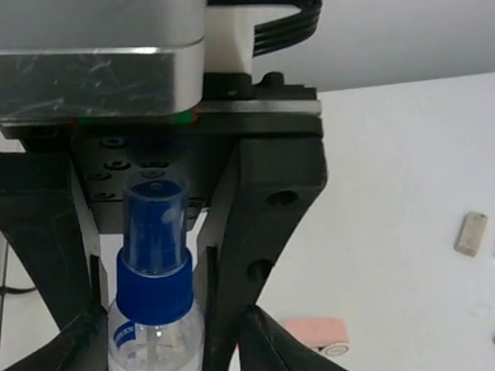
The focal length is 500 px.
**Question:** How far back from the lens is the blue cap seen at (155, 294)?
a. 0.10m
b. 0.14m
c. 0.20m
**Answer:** b.

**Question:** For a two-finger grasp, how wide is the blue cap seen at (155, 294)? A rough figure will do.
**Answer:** 0.02m

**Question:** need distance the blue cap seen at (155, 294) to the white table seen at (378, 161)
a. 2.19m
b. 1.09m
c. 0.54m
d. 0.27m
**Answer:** c.

